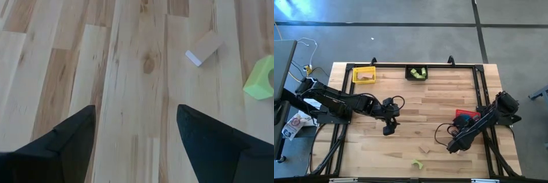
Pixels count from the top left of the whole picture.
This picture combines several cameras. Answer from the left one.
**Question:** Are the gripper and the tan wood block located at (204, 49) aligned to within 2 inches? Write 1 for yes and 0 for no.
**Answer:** 0

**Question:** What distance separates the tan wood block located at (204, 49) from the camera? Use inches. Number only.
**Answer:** 11.8

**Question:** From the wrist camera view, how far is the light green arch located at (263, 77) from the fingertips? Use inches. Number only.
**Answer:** 10.3

